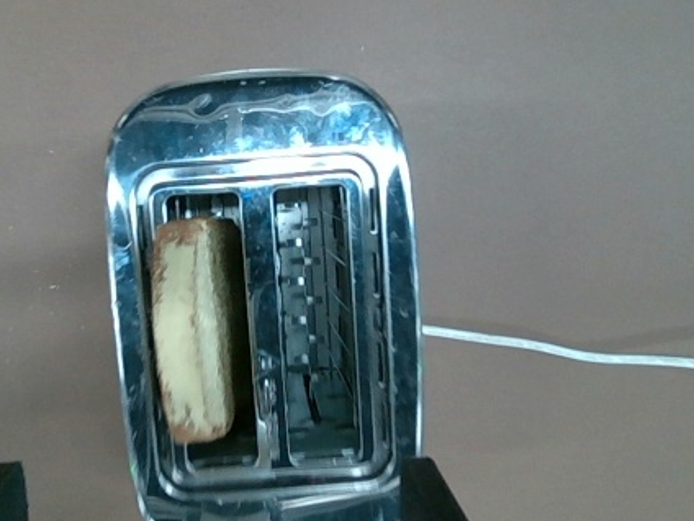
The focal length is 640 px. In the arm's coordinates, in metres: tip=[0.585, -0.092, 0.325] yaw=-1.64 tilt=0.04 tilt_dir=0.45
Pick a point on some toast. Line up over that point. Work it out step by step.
Toast: at (198, 330)
Spot straight below the gripper: (238, 332)
Gap right in the image ≈ -0.015 m
Gap up in the image ≈ 0.012 m
Image right, in the arm's axes = (cos(yaw), sin(yaw)) = (cos(-1.64), sin(-1.64)) = (-0.069, -0.998)
Image up, in the arm's axes = (-sin(yaw), cos(yaw)) = (0.998, -0.069)
Move = gap right * image right + gap up * image up = -0.015 * (-0.069, -0.998) + 0.012 * (0.998, -0.069) = (0.013, 0.014) m
Target = tip + move = (0.585, -0.092) + (0.013, 0.014) = (0.598, -0.078) m
Length of the move = sqrt(0.013^2 + 0.014^2) = 0.019 m
Lined up to begin with (within 0.02 m)? 0.019 < 0.02, so yes
